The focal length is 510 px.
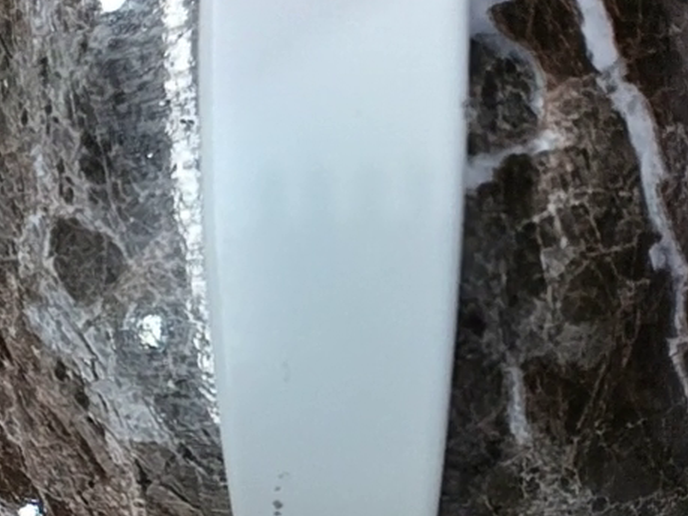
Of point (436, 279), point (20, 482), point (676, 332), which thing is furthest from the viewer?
point (20, 482)

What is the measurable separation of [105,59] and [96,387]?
6.3 cm

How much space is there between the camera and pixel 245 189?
0.056 meters

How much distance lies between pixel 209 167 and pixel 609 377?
0.073 m

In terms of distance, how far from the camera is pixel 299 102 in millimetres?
53

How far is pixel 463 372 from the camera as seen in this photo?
0.083m

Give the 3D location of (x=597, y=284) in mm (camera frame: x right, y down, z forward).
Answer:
(41, 4, 77)

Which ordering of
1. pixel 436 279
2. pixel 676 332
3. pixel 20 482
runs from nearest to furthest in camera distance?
1. pixel 436 279
2. pixel 676 332
3. pixel 20 482

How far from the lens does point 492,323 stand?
81mm

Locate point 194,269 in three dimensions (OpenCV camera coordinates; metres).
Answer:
(-0.026, 0.002, 0.085)

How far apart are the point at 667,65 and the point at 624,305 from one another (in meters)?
0.041

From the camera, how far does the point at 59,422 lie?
3.82 inches

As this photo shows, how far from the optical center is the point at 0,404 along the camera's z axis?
0.099 metres

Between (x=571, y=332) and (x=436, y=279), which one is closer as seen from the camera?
(x=436, y=279)

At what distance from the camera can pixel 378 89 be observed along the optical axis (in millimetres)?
52

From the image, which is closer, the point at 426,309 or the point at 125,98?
the point at 426,309

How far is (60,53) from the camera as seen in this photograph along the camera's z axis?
0.263 feet

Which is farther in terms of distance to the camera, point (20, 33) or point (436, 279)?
point (20, 33)

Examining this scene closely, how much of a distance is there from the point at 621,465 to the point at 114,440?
0.336 feet

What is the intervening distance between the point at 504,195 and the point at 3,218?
0.309 feet

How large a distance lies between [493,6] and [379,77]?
0.109ft

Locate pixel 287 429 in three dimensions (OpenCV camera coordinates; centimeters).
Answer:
(-0.7, 2.1, 6.2)

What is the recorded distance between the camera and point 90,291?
8.9 cm
